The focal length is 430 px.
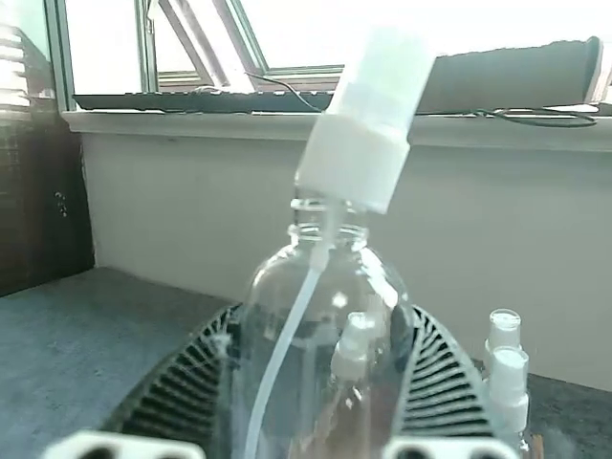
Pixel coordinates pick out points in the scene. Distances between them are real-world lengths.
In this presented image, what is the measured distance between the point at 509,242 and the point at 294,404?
403 millimetres

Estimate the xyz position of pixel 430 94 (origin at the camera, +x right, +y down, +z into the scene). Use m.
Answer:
(0.109, -0.130, 0.413)

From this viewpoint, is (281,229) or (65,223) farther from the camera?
(65,223)

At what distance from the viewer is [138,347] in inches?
19.85

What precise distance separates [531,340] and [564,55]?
28.1cm

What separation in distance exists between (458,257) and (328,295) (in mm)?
405

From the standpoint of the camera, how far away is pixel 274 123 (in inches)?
20.04

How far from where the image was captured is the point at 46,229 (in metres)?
0.677

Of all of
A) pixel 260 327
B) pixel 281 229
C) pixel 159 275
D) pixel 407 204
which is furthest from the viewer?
pixel 159 275

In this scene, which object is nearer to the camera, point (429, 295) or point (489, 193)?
point (489, 193)

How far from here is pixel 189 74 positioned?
76.2cm

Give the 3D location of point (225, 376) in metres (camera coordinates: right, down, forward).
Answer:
(-0.020, 0.032, 0.093)

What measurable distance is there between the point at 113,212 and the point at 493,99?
596mm

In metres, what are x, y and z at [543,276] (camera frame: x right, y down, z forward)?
(0.228, 0.047, 0.436)

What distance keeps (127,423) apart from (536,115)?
0.385m

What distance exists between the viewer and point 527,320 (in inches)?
17.82

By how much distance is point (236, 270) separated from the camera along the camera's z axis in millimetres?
620

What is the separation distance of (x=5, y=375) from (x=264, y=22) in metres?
0.644

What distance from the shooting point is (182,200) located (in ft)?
2.084

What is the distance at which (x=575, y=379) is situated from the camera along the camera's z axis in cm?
44.2

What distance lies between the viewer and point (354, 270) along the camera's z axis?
98 millimetres

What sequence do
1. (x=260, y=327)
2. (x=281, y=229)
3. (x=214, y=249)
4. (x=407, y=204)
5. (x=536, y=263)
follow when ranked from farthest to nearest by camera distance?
(x=214, y=249), (x=281, y=229), (x=407, y=204), (x=536, y=263), (x=260, y=327)

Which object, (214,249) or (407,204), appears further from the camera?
(214,249)
